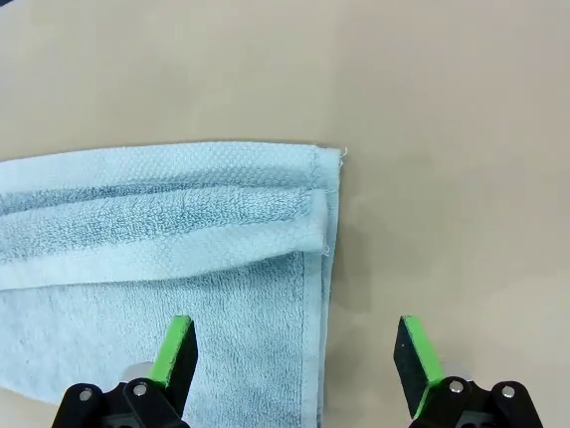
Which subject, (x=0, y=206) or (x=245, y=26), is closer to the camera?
(x=245, y=26)

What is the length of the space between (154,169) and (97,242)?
1.97 inches

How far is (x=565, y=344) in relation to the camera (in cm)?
15.9

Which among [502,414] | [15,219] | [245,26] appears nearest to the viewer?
[502,414]

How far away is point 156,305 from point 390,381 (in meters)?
0.132

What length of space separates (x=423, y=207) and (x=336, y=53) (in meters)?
0.078

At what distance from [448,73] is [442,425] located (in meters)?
0.138

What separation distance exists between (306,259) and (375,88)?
0.082 meters

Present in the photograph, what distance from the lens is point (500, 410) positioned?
0.240ft

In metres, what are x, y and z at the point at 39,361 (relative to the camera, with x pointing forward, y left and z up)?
(0.203, 0.180, -0.106)

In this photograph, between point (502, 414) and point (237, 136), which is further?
point (237, 136)

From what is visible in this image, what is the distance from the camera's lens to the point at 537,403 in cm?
16.9

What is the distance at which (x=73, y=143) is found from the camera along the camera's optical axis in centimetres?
16.7

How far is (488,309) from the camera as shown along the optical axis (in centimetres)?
16.0

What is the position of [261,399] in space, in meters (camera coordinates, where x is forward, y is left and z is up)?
(0.174, 0.013, -0.099)

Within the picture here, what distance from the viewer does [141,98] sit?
6.22 inches

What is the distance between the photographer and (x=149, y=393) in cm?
9.1

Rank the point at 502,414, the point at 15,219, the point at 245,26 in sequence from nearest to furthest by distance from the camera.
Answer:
the point at 502,414 → the point at 245,26 → the point at 15,219

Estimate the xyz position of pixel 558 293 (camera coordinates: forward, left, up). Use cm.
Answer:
(15.4, -15.0, -4.2)

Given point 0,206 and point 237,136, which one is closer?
point 237,136

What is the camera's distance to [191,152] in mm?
159

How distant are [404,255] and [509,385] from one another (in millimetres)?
85

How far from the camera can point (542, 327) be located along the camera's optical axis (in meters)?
0.159
